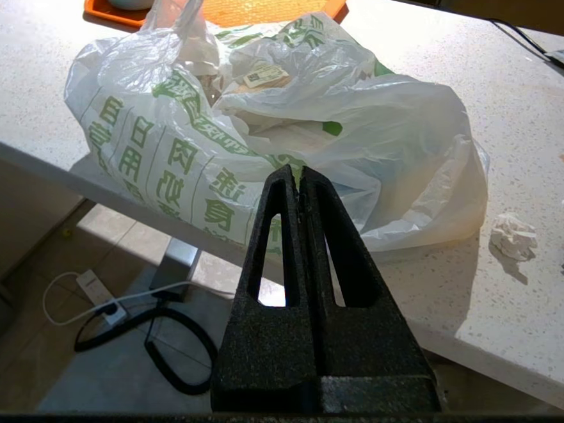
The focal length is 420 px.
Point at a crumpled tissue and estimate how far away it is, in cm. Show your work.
Position in the image: (514, 235)
Edge pixels: (503, 254), (524, 223)
Size in pixels = sqrt((524 - 503)^2 + (254 - 223)^2) = 37 px
True size: about 3.4 cm
Depth = focal length * true size / size in pixels = 420 * 3.4 / 37 = 38.6 cm
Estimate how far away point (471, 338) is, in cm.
34.1
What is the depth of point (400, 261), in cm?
38.9
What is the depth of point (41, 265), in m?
1.304
